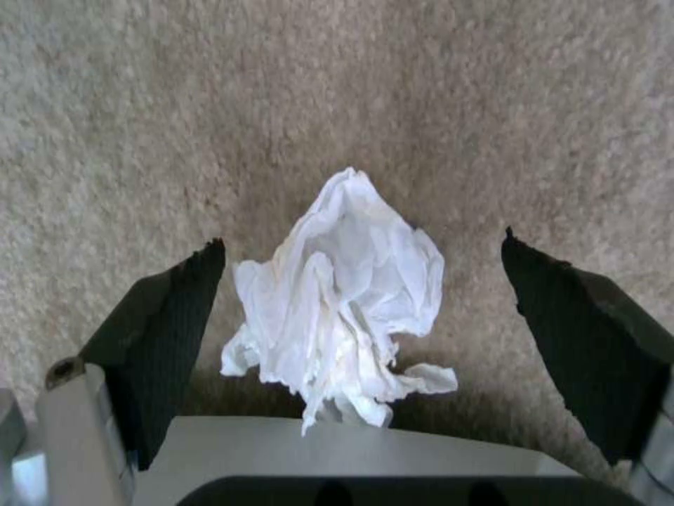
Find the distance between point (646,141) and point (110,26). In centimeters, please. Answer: approximately 17.2 cm
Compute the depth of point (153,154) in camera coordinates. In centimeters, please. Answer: approximately 13.0 cm
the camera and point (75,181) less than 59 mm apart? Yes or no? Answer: no
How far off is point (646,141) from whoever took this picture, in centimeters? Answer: approximately 10.5 cm
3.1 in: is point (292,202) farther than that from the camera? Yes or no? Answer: yes
